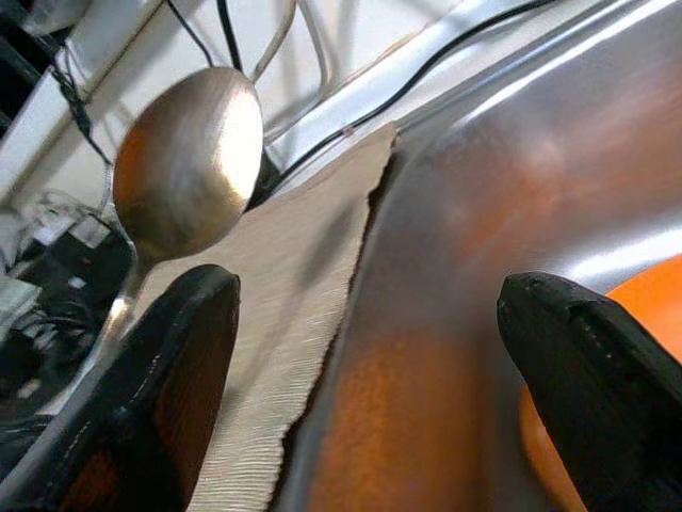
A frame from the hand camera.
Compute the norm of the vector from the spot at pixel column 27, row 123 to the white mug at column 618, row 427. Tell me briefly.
I can't spot any white mug.

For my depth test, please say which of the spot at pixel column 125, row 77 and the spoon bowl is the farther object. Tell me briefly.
That's the spot at pixel column 125, row 77.

